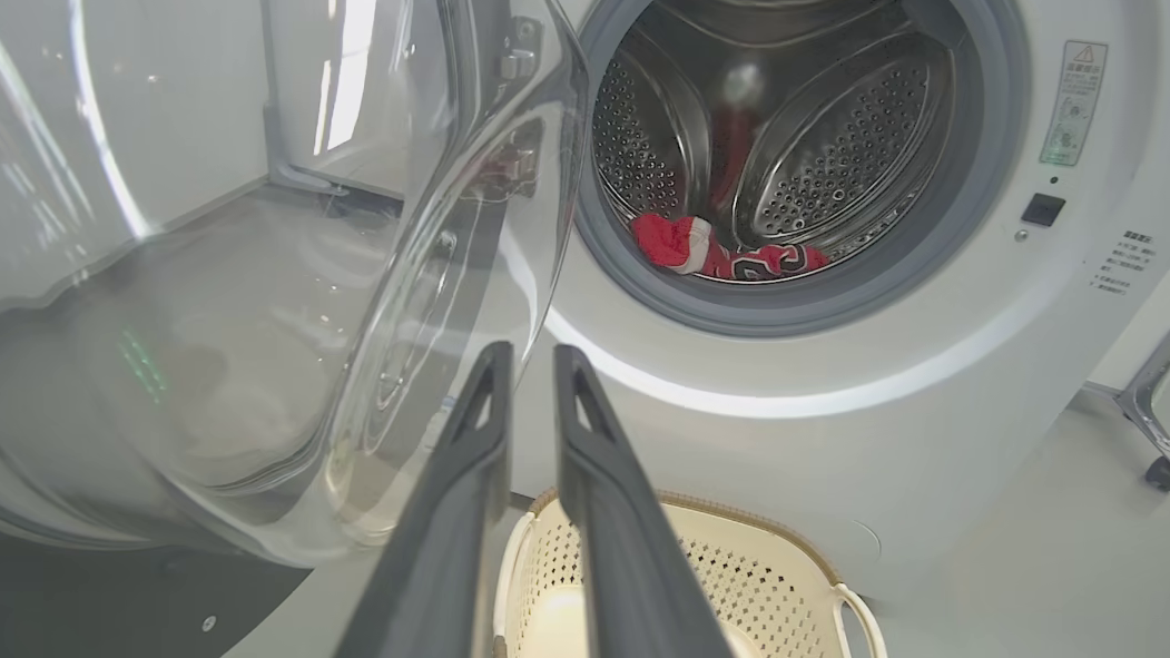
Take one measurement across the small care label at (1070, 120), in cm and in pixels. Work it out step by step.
Physical size ≈ 8.0 cm
Opposite edges: (1061, 165), (1088, 42)
Size in the image = √((1088 - 1061)² + (165 - 42)²) = 126 px
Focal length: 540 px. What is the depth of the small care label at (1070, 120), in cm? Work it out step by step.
Depth = focal length · physical size / size in the image = 540 · 8.0 / 126 = 34.3 cm
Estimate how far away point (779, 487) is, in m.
0.515
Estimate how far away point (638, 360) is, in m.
0.510
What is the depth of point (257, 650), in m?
0.455
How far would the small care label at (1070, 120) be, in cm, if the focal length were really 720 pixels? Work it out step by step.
Depth = focal length · physical size / size in the image = 720 · 8.0 / 126 = 45.7 cm
